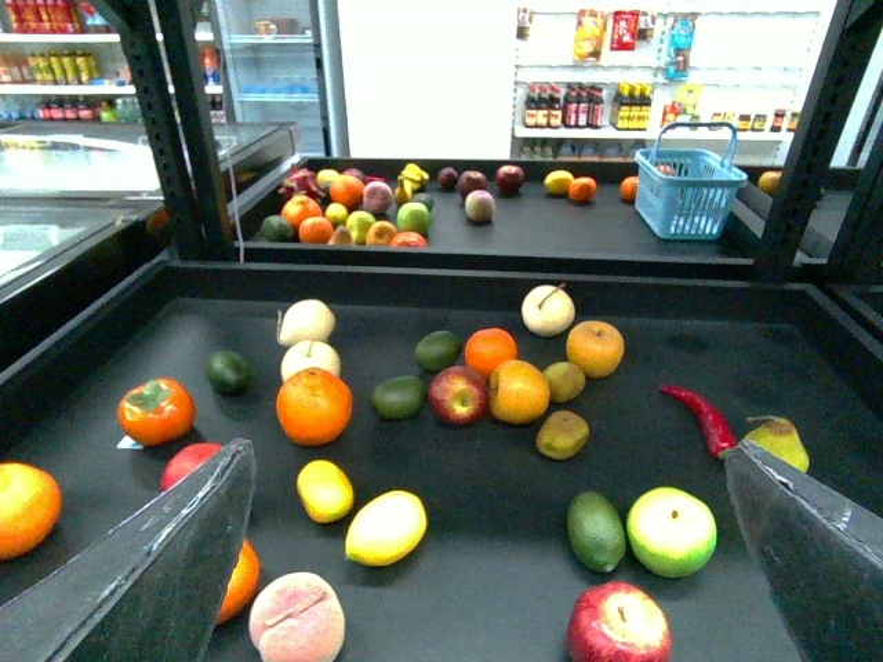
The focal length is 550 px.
**Question:** how far forward must the claw go to be level with the peach
Round it.
**Answer:** 20 centimeters

**Question:** From the wrist camera's point of view, how high or low is the peach relative to the gripper's aim? Round it.
**Answer:** Down by 36 centimeters

**Question:** How far left/right must the TCP travel to sit in line with the peach? Round it.
**Answer:** Left by 13 centimeters

